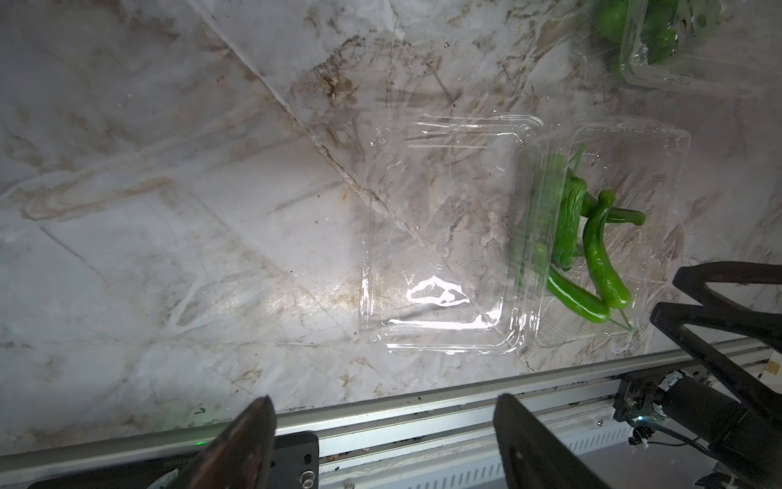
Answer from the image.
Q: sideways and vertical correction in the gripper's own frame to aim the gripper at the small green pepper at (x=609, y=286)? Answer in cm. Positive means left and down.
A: [-18.3, 3.6]
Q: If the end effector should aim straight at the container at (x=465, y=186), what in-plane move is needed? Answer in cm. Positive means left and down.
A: [-6.8, -3.0]
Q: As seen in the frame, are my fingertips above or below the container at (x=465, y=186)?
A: below
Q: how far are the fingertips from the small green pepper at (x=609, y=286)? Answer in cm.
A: 22.6
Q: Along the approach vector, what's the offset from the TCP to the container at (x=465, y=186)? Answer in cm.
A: 17.2
